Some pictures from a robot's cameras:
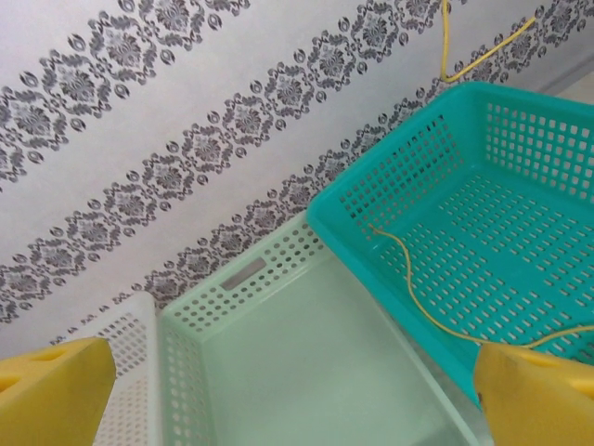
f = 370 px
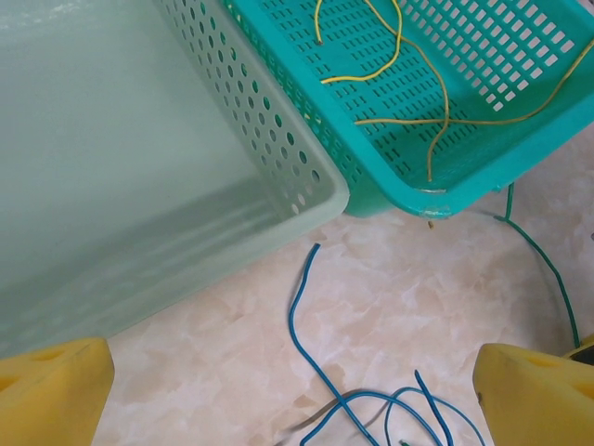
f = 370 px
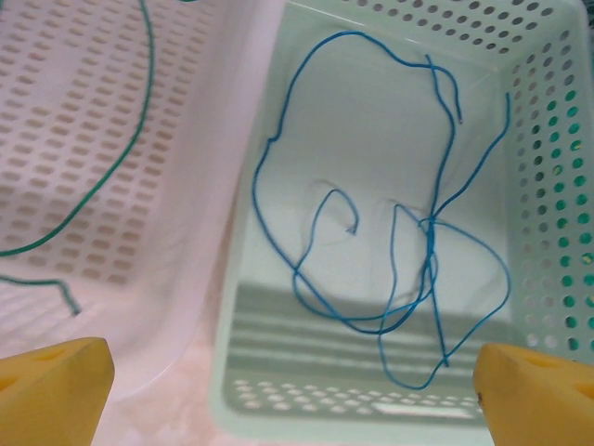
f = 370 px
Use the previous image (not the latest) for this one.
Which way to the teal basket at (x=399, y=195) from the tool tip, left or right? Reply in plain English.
The teal basket at (x=399, y=195) is positioned to the gripper's right.
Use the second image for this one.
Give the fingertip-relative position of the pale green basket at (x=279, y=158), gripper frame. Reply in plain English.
The fingertips will meet the pale green basket at (x=279, y=158) after a gripper-frame move of 1.0 cm left, 0.4 cm up and 17.3 cm forward.
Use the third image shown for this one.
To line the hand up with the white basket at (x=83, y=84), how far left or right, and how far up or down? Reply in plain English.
Lining the jaws up with the white basket at (x=83, y=84) requires a translation of 14.7 cm left and 5.0 cm up.
